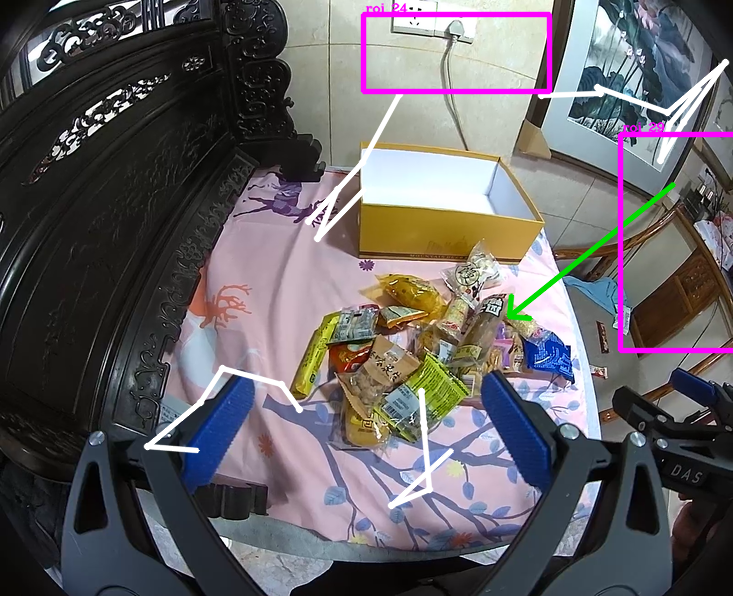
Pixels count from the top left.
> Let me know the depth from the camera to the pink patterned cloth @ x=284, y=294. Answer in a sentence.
The pink patterned cloth @ x=284, y=294 has a depth from the camera of 445mm.
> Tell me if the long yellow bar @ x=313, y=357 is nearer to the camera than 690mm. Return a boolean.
True
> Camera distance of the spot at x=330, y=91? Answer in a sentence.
The estimated depth of the spot at x=330, y=91 from the camera is 518mm.
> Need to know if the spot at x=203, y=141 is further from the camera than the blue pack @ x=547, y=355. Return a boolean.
True
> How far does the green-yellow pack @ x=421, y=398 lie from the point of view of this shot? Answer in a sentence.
The green-yellow pack @ x=421, y=398 sits 321mm from the camera.
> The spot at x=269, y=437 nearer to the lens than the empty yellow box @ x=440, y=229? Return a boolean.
True
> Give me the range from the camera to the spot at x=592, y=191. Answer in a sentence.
In camera coordinates, the spot at x=592, y=191 has a depth of 646mm.
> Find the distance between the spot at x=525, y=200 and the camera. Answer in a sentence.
From where the picture was taken, the spot at x=525, y=200 is about 467mm away.
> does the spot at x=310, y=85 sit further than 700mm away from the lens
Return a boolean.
False
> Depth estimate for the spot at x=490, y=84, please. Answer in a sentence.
Looking through the camera, the spot at x=490, y=84 is about 465mm away.
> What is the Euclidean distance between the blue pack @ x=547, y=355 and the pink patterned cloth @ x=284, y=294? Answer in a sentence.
Measured point to point, the blue pack @ x=547, y=355 and the pink patterned cloth @ x=284, y=294 are 428mm apart.
